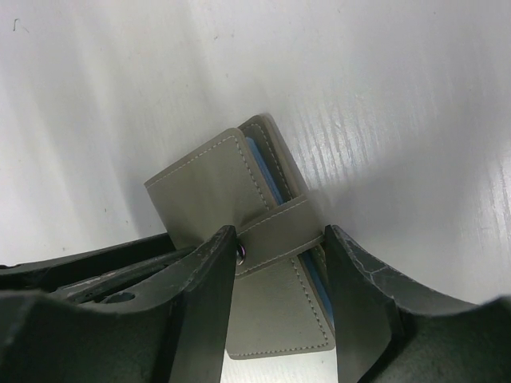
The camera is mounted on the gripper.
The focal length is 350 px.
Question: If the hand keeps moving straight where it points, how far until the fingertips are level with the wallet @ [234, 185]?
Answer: The fingertips would come level with the wallet @ [234, 185] after a forward move of 2.0 cm.

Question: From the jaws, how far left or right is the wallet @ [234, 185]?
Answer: In the left-right direction, the wallet @ [234, 185] is displaced from the claw by 2.1 cm to the left.

